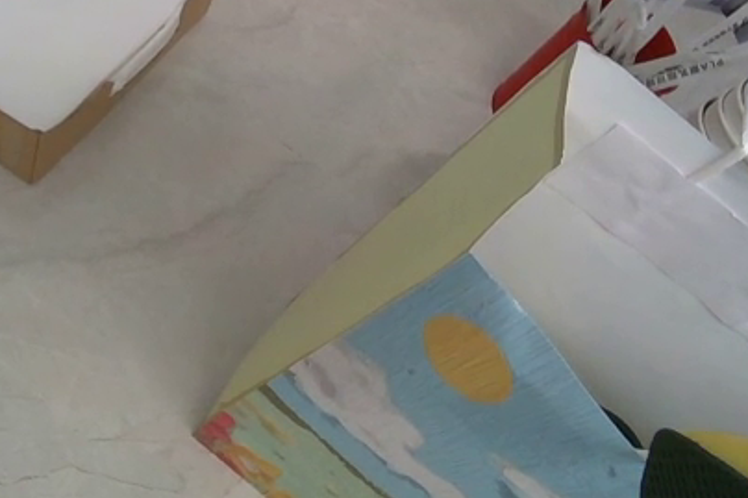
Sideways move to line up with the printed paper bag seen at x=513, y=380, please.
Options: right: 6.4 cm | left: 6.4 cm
right: 6.4 cm
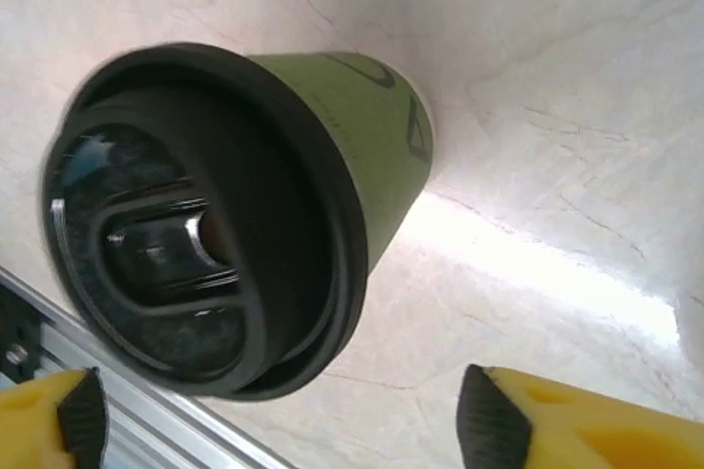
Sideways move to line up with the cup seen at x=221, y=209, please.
Left: 1.1 cm.
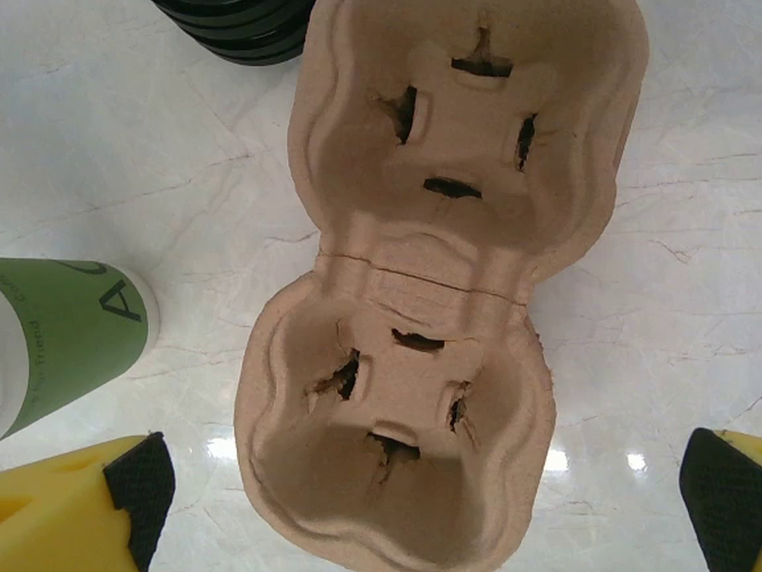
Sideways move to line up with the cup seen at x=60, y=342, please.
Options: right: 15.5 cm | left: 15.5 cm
left: 15.5 cm
